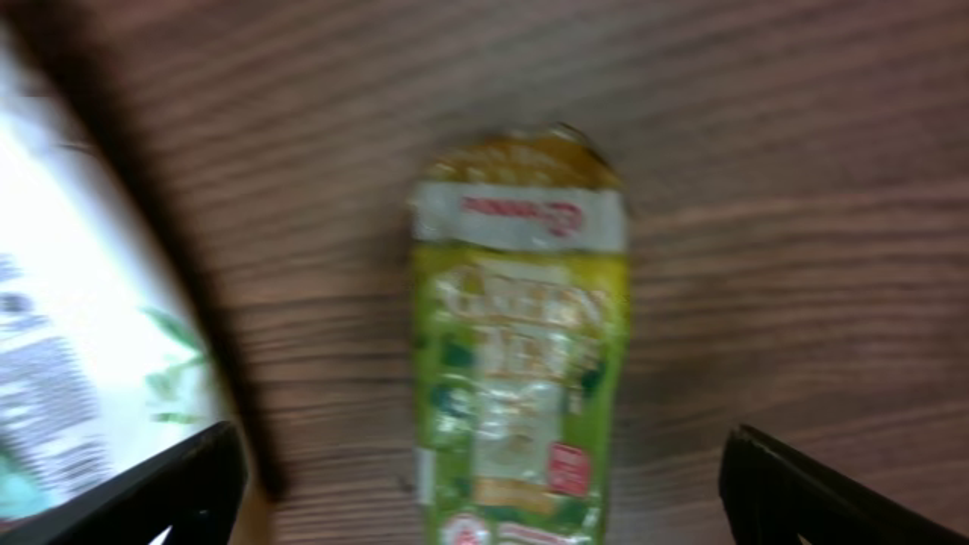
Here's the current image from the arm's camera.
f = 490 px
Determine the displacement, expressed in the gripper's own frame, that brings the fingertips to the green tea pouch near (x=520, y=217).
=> 1.0 cm right; 3.1 cm up; 4.8 cm forward
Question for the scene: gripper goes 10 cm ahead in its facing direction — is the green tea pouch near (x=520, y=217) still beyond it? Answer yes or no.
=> no
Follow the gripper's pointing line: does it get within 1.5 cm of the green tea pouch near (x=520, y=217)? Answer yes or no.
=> no
